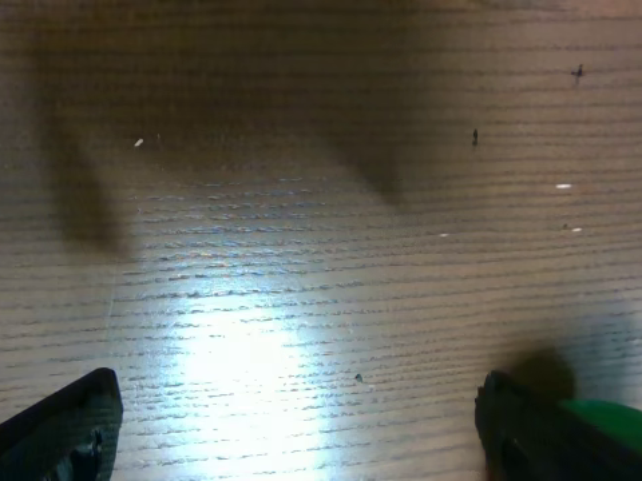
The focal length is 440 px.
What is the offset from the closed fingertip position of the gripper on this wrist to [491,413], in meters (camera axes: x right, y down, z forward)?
(0.042, 0.002, -0.004)

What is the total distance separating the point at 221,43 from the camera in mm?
111

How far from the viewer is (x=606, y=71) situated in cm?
14.0

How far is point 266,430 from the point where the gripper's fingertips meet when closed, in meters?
0.07

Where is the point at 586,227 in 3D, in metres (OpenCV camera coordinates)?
(0.093, -0.004, 0.157)

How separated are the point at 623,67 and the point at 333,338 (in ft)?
0.41

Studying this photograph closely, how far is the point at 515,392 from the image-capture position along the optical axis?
0.08 metres

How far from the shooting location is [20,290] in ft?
0.38

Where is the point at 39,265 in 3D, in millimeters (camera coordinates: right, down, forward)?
(-78, 7, 115)

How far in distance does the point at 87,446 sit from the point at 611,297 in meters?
0.18

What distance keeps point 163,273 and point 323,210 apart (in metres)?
0.05

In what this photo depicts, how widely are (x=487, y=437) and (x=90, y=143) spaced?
0.12 m

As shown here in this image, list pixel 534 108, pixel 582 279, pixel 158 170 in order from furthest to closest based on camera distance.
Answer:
1. pixel 582 279
2. pixel 534 108
3. pixel 158 170

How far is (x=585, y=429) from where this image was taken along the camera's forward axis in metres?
0.07

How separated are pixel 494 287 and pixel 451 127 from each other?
0.193ft

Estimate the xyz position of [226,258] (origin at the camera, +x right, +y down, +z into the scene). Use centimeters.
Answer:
(-2.8, 0.5, 12.8)

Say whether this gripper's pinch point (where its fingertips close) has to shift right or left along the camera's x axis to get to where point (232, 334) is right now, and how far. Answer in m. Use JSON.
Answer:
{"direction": "left", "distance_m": 0.022}

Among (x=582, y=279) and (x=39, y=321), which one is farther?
(x=582, y=279)

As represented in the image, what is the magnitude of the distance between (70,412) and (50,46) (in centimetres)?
8.6

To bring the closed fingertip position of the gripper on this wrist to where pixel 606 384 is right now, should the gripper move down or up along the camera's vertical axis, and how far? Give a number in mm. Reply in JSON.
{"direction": "down", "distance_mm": 25}

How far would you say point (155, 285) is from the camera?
12.5 centimetres

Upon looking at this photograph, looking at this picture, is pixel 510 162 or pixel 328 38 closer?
pixel 328 38

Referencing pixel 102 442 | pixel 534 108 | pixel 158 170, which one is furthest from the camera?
pixel 534 108

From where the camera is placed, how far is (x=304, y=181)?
0.13 m

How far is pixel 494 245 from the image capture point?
0.15 metres

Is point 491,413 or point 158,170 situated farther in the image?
point 158,170

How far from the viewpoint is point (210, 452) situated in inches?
5.78
